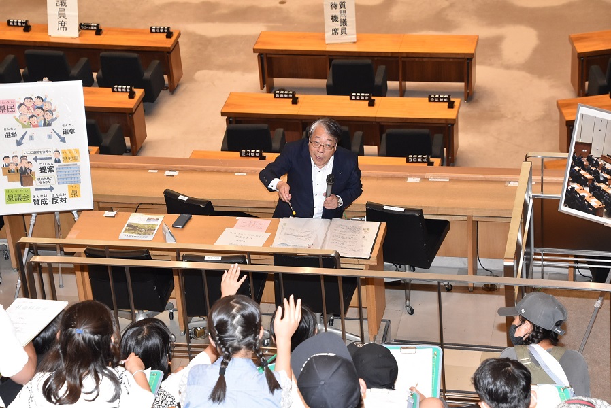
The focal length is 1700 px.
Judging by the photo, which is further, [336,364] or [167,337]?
[167,337]

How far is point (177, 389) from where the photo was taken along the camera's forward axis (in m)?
6.50

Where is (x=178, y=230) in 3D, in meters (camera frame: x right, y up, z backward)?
(-0.85, -0.18, -11.36)

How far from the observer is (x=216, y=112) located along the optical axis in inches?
748

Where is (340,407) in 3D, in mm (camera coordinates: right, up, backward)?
(115, -671, -5614)

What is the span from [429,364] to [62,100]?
15.2 feet

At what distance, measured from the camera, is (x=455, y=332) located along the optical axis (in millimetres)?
11663

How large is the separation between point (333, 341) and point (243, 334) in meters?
0.58

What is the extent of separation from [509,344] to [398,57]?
395 inches

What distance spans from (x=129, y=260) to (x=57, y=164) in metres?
3.42

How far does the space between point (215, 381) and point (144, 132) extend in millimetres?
12216

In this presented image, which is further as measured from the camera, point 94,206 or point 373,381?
point 94,206

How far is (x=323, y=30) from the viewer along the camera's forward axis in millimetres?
22243

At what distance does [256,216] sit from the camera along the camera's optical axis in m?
13.0

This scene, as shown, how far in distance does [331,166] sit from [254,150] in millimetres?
4169

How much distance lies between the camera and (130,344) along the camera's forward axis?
694 cm

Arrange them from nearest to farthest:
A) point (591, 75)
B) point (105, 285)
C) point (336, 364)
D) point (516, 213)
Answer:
point (336, 364) → point (516, 213) → point (105, 285) → point (591, 75)

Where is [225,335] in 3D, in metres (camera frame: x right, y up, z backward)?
(-0.28, -0.46, -5.90)

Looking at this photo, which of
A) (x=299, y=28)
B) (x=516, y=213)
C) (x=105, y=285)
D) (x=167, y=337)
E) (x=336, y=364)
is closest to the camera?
(x=336, y=364)

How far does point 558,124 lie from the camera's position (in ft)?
58.3

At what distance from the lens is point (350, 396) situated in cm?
560

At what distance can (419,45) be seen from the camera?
61.3ft
